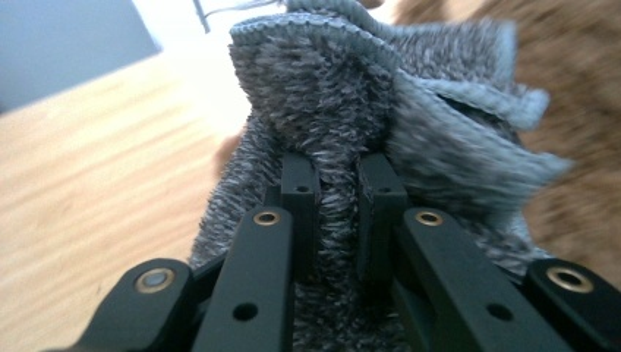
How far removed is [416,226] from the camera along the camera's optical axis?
73 millimetres

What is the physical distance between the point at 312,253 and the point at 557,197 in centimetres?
18.2

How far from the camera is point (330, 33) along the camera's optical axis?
0.310ft

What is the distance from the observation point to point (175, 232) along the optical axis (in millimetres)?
221

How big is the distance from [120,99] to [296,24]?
324 millimetres

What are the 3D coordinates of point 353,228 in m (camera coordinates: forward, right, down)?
(0.094, 0.013, 0.016)

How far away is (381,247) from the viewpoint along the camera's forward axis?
0.276 ft

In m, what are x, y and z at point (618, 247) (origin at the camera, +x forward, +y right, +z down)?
(0.170, 0.167, 0.039)

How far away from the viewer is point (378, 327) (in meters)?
0.094

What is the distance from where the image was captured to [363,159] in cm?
10.1

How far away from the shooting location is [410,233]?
7.1cm

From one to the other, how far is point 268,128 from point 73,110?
341 millimetres

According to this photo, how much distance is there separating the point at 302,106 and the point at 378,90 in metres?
0.026

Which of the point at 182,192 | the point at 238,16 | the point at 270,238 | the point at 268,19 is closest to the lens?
the point at 270,238

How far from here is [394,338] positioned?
93 mm

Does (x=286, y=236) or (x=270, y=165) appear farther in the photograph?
(x=270, y=165)

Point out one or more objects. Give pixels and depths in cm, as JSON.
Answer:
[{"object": "cloth", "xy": [330, 94], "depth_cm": 9.9}]

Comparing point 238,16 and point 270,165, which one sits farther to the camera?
point 238,16
